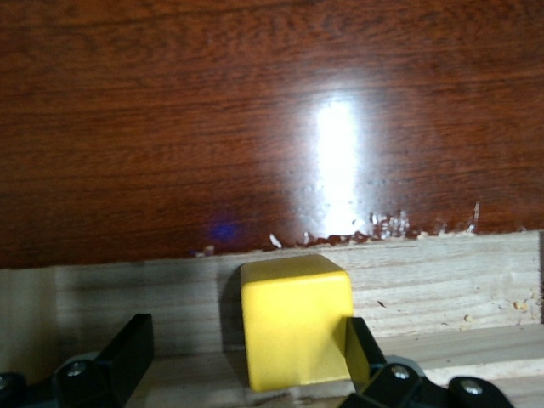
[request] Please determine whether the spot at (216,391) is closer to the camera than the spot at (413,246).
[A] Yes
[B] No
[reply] A
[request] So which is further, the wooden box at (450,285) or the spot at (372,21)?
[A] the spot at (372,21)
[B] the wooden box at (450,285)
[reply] B
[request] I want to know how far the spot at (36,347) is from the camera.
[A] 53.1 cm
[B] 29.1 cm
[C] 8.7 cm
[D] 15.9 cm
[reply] D
